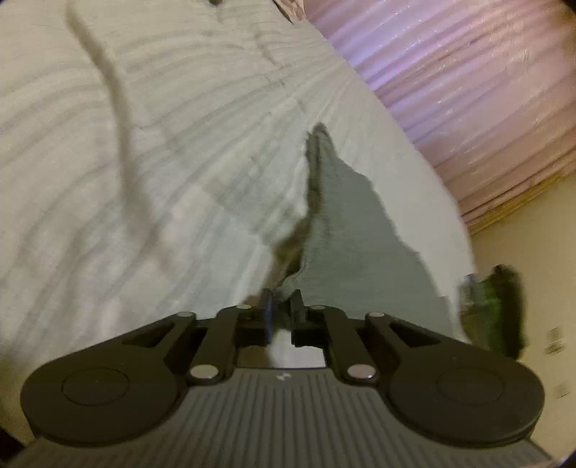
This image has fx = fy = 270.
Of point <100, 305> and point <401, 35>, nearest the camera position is point <100, 305>.
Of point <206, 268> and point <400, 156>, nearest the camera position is point <206, 268>.
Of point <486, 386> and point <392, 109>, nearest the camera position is point <486, 386>.
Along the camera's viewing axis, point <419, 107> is 147.2 cm out.
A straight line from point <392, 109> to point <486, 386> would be 183.6 cm long.
